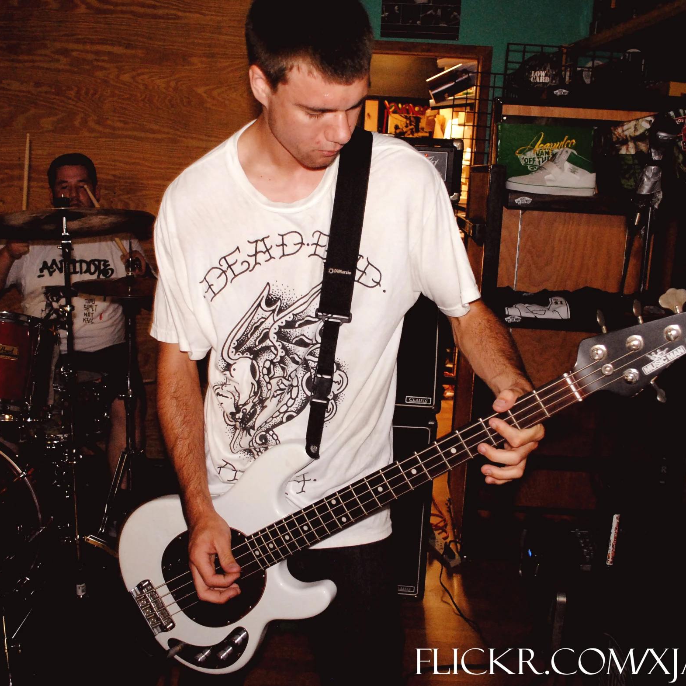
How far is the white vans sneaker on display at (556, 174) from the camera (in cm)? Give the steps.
Opposite edges: (506, 180), (595, 185)
Physical span ≈ 39.9 cm
Span in pixels = sqrt((595 - 506)^2 + (185 - 180)^2) = 89 px
Focal length ≈ 590 px
Depth = focal length * physical span / span in pixels = 590 * 39.9 / 89 = 264.5 cm
